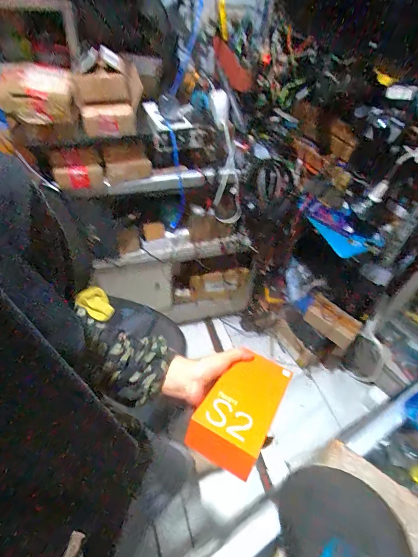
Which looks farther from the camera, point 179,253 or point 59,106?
point 179,253

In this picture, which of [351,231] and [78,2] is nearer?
[78,2]

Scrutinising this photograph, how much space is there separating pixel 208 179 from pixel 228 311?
2.627ft

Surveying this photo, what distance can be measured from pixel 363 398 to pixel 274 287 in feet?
2.215

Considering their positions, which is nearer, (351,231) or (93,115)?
(93,115)

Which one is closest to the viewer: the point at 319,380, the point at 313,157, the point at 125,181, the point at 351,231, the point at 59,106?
the point at 59,106

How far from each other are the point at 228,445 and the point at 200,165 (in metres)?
0.870

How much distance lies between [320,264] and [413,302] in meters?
0.385

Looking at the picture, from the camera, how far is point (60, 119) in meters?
0.827

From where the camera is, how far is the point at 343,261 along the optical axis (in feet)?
4.366

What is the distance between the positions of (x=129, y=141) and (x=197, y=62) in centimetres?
53.5

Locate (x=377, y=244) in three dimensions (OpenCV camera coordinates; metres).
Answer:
(0.608, -0.121, 1.187)

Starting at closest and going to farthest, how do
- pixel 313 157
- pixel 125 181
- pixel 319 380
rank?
pixel 125 181, pixel 313 157, pixel 319 380

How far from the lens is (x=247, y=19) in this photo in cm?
109.5

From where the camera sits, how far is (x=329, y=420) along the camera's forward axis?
58.57 inches

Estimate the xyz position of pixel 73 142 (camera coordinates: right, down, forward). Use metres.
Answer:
(-0.363, -0.364, 0.884)

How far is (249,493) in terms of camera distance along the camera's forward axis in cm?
118.2

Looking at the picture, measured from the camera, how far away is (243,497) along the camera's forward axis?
3.867 ft

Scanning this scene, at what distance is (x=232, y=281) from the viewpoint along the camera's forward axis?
156.4 centimetres

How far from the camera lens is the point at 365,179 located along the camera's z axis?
1.196 m

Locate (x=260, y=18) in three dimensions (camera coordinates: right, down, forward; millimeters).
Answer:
(191, -955, 1210)

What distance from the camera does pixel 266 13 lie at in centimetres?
117.2

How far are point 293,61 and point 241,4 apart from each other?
25.4 cm
